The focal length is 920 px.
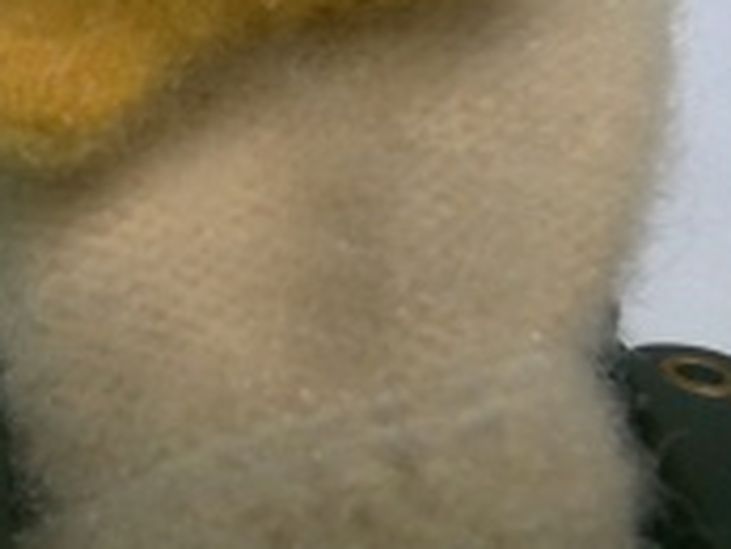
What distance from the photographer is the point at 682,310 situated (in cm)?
28.6

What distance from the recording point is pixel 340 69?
0.230 feet

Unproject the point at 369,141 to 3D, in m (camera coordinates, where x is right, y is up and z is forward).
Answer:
(0.000, 0.010, 0.069)

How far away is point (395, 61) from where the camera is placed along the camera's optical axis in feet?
0.23

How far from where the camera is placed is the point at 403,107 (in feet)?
0.23

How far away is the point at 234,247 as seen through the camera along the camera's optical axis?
0.07m

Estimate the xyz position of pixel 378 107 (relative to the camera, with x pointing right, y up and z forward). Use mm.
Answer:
(1, 13, 70)

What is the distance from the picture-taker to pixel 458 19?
0.236 feet

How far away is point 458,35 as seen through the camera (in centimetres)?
7.2

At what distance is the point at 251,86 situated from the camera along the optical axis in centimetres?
7.0

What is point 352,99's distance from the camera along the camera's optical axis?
7.0 centimetres
